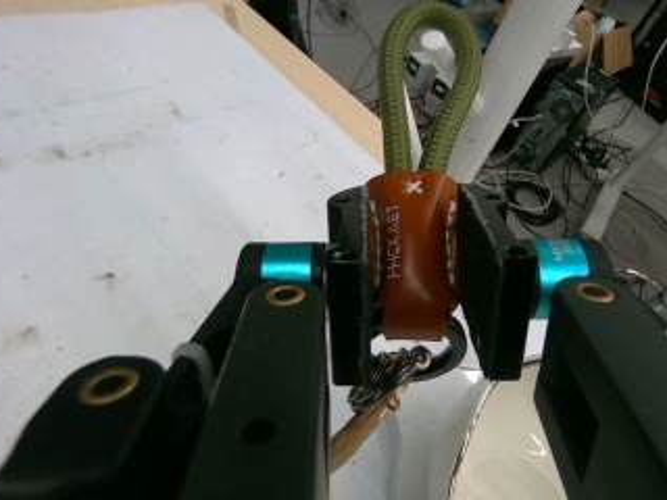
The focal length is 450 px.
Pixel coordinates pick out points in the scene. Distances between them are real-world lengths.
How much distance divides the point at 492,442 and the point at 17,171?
1.164 feet

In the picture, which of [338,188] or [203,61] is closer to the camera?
[338,188]

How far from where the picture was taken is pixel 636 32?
225.6cm

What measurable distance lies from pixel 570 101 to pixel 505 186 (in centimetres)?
34.7

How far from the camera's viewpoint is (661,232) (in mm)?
1545

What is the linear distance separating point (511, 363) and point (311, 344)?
1.76 inches

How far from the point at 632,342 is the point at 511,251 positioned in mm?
26

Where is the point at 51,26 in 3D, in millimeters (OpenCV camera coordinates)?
(-262, -209, 447)

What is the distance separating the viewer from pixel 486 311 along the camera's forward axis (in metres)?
0.086

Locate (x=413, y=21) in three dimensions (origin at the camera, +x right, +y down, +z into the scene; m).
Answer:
(0.023, -0.064, 0.124)

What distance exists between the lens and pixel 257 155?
0.400 m

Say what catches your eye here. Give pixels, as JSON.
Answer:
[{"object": "metal ring", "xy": [407, 367]}]

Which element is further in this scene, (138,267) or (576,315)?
(138,267)

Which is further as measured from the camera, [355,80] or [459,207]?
[355,80]

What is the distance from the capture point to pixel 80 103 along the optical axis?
39.1cm

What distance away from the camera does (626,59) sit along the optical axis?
206.7cm

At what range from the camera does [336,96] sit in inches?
19.69

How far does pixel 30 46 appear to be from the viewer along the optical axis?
1.377 ft
